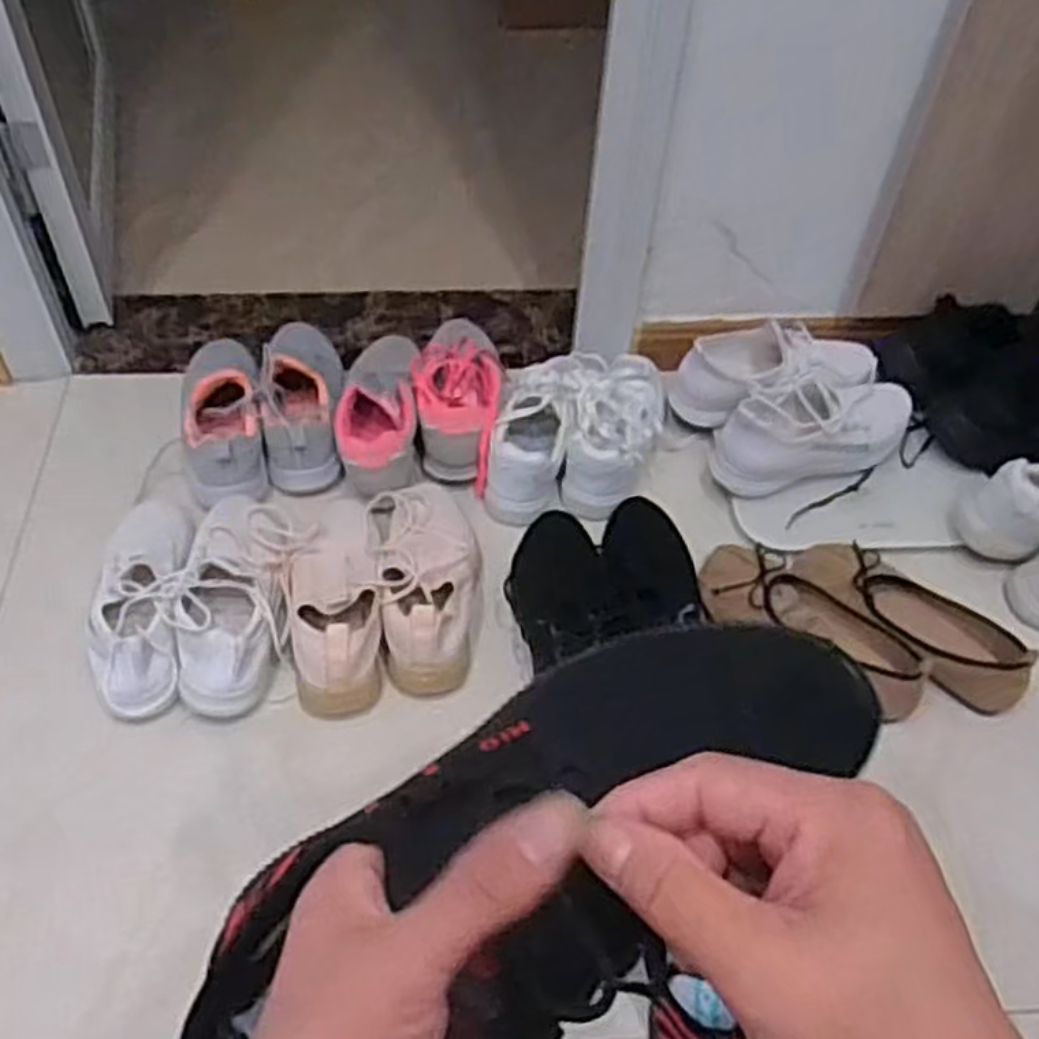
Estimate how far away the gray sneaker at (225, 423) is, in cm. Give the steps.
Edge pixels: (213, 340), (228, 497)
Physical span across the view ≈ 17.7 cm
Span in the image = sqrt((228 - 213)^2 + (497 - 340)^2) = 158 px
Focal length ≈ 990 px
Depth = focal length * physical span / span in the image = 990 * 17.7 / 158 = 110.9 cm
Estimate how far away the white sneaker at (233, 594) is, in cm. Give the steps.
Edge pixels: (223, 500), (231, 719)
Physical span across the view ≈ 21.4 cm
Span in the image = sqrt((231 - 223)^2 + (719 - 500)^2) = 219 px
Depth = focal length * physical span / span in the image = 990 * 21.4 / 219 = 96.7 cm
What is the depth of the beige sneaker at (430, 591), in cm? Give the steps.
Edge pixels: (417, 485), (445, 695)
Physical span across the view ≈ 21.0 cm
Span in the image = sqrt((445 - 417)^2 + (695 - 485)^2) = 212 px
Depth = focal length * physical span / span in the image = 990 * 21.0 / 212 = 98.1 cm
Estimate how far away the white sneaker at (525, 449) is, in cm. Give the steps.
Edge pixels: (537, 372), (518, 527)
Physical span across the view ≈ 17.5 cm
Span in the image = sqrt((537 - 518)^2 + (527 - 372)^2) = 156 px
Depth = focal length * physical span / span in the image = 990 * 17.5 / 156 = 111.1 cm
